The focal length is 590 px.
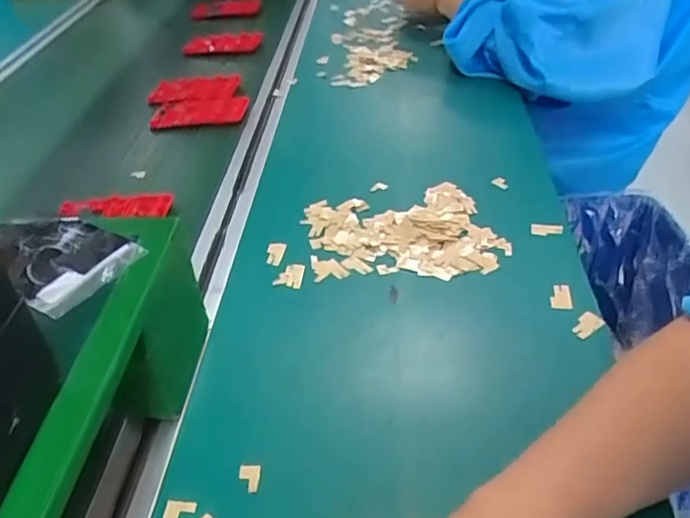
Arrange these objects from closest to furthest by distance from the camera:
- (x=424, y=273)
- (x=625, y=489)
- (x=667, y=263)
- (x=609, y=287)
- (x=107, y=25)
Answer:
(x=625, y=489), (x=424, y=273), (x=667, y=263), (x=609, y=287), (x=107, y=25)

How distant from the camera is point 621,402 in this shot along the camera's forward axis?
34.1 centimetres

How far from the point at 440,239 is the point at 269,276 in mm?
155

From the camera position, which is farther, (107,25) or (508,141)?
(107,25)

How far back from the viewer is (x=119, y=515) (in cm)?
35.0

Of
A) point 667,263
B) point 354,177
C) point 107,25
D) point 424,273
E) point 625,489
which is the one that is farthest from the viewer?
point 107,25

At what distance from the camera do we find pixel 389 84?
792 millimetres

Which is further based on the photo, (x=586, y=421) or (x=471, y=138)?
(x=471, y=138)

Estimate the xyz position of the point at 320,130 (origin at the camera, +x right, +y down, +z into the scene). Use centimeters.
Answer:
(-3.6, -18.4, 84.2)

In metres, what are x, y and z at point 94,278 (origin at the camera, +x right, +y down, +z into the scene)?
(-0.149, 0.011, 0.345)

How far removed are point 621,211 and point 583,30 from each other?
0.783 feet

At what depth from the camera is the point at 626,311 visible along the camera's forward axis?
0.817 metres

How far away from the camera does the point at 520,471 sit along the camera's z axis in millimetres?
328

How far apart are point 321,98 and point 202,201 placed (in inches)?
13.34

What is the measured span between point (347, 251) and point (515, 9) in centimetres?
39.4

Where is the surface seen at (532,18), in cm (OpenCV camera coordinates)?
(21.9, -28.2, 69.4)

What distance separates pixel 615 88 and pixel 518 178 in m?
0.201

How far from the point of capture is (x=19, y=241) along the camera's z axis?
0.377m

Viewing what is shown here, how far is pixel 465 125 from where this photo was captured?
2.728ft

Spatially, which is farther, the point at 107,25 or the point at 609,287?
the point at 107,25

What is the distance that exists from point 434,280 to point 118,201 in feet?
1.083

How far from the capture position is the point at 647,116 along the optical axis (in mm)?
850

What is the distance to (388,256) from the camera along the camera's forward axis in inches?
20.35
